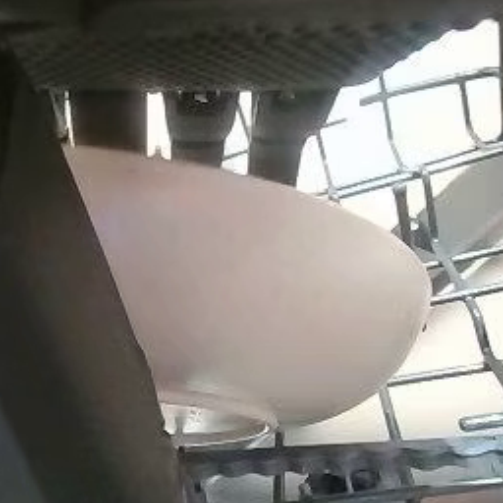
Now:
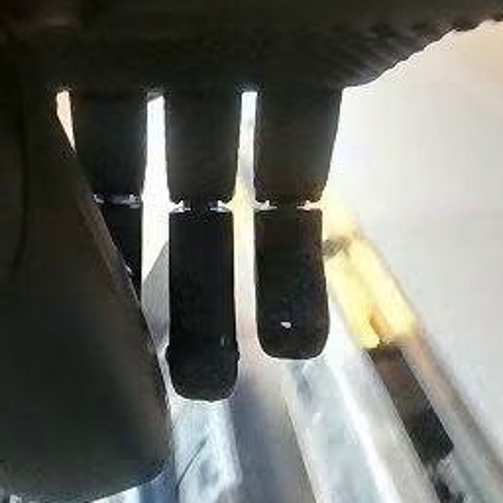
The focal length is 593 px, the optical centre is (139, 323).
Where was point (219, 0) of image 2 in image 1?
on the gripper
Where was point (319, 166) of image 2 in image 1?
moved
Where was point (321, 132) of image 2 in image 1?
on the gripper
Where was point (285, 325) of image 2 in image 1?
moved
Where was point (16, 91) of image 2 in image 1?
on the gripper
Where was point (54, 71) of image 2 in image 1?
on the gripper
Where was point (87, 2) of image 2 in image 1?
on the gripper
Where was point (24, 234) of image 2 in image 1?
on the gripper
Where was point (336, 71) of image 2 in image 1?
on the gripper
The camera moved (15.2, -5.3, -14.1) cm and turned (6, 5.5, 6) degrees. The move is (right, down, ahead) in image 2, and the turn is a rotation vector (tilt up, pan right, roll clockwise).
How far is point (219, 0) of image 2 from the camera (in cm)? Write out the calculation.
In image 1: it moves with the camera, so can't triangulate
Depth ≈ 5.2 cm
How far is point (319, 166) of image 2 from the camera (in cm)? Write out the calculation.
In image 1: it moved, so can't triangulate
Depth ≈ 12.5 cm
